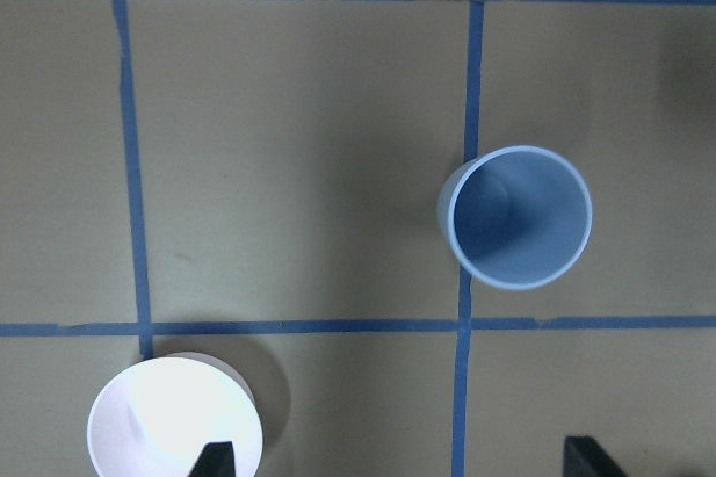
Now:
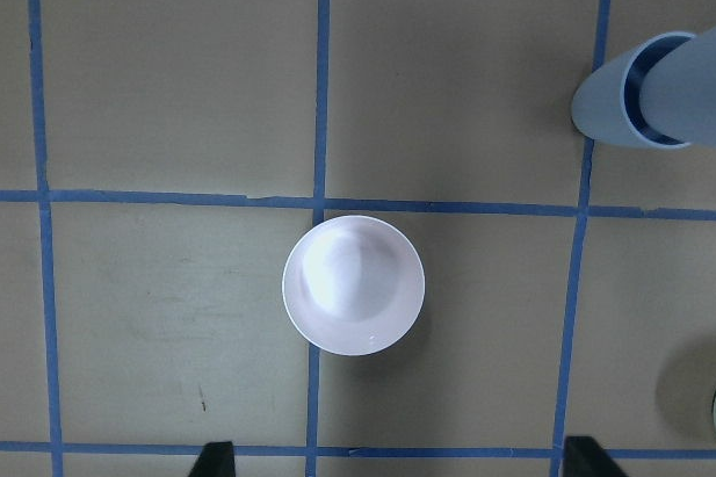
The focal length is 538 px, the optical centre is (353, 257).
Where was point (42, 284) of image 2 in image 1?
out of view
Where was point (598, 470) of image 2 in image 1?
on the gripper
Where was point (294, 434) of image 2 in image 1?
out of view
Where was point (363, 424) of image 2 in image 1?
out of view
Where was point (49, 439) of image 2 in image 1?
out of view
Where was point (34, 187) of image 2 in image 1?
out of view
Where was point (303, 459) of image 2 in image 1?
out of view
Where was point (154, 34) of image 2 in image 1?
out of view
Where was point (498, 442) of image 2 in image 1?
out of view
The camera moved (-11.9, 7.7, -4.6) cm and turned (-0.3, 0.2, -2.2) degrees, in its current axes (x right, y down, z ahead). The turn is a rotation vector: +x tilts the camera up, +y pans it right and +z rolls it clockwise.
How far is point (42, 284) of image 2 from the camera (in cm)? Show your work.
Same point in image 1: out of view, so can't triangulate
Depth by eye ≈ 48.4 cm
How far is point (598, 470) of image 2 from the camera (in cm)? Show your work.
Same point in image 1: it moves with the camera, so can't triangulate
Depth by eye ≈ 12.5 cm
